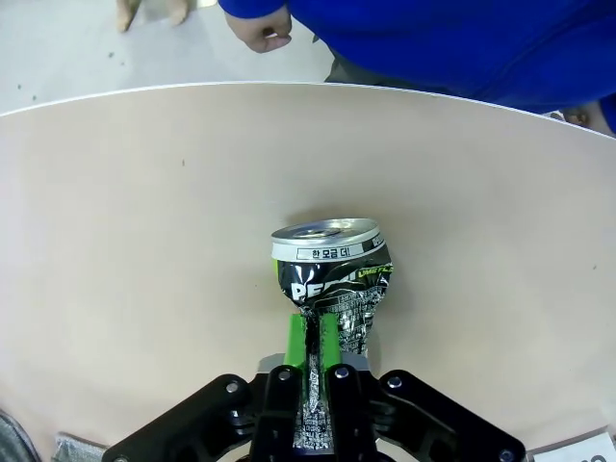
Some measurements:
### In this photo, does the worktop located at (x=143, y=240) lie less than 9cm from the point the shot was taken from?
Nope.

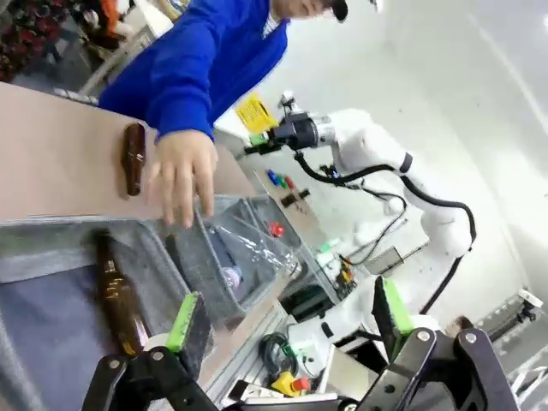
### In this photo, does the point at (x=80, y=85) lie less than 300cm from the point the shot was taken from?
Yep.

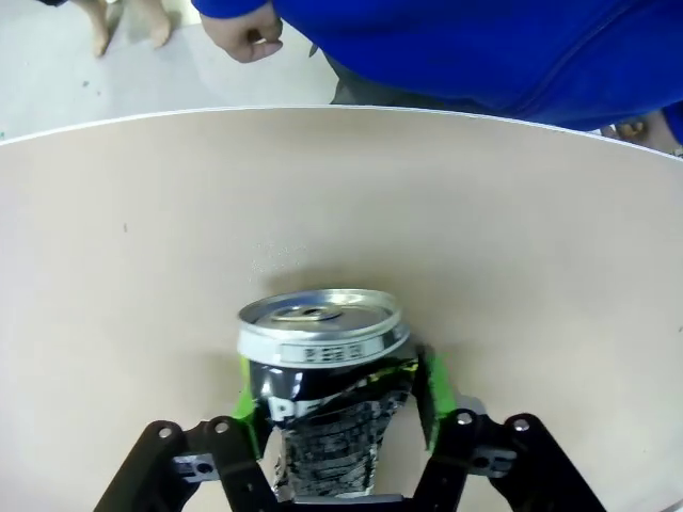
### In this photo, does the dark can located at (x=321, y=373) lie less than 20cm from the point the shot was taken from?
Yep.

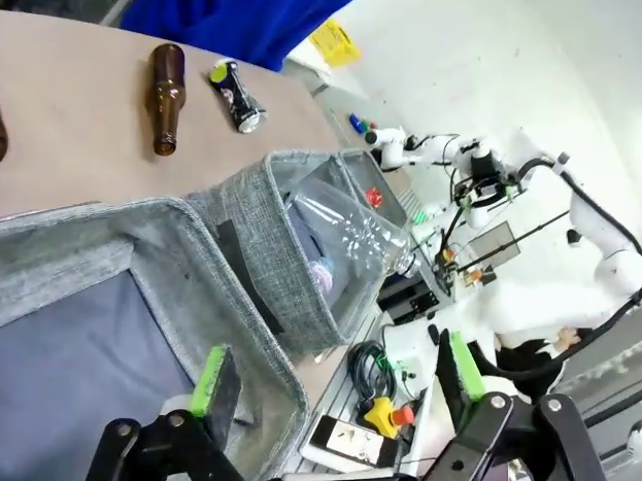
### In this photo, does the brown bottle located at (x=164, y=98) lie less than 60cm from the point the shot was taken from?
Yep.

